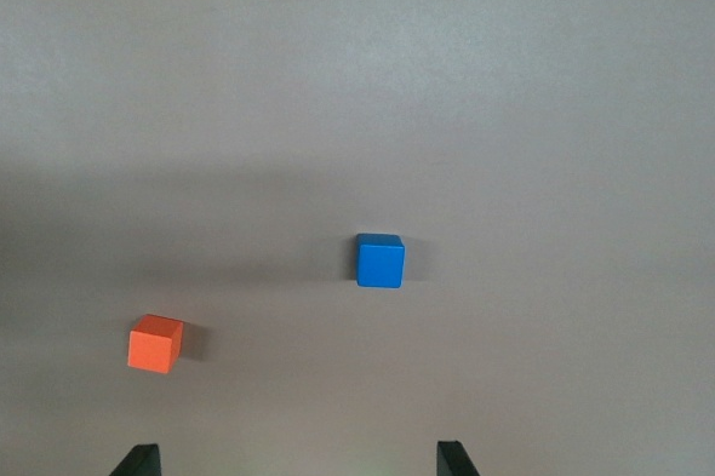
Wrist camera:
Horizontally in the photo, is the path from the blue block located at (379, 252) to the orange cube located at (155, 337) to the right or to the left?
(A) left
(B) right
A
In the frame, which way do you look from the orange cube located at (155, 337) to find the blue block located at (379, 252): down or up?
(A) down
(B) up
B
